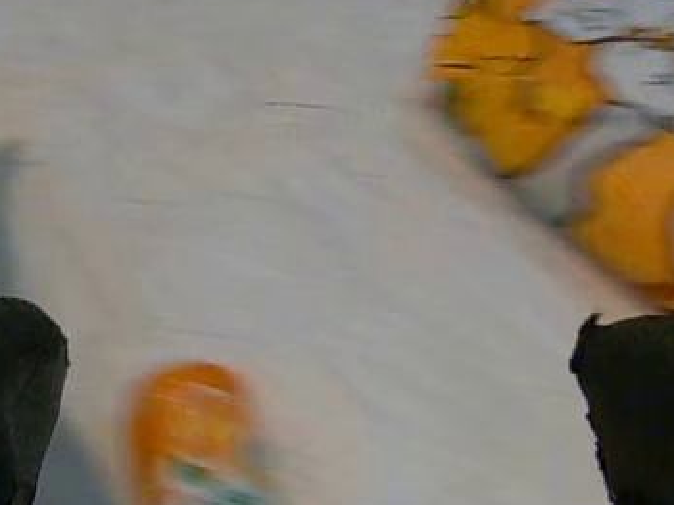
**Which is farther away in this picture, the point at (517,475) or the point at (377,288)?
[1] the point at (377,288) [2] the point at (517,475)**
[1] the point at (377,288)

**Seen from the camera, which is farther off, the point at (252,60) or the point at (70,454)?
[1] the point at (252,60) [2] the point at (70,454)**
[1] the point at (252,60)

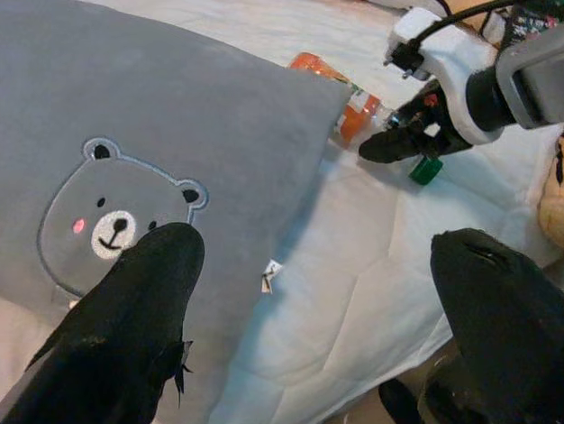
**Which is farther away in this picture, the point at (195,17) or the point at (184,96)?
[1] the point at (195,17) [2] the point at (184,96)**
[1] the point at (195,17)

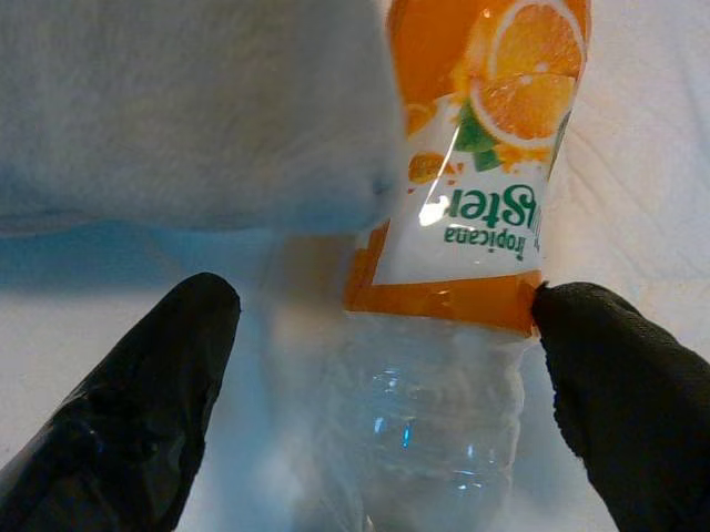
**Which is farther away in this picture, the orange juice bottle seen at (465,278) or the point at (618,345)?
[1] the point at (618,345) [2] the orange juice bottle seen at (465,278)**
[2] the orange juice bottle seen at (465,278)

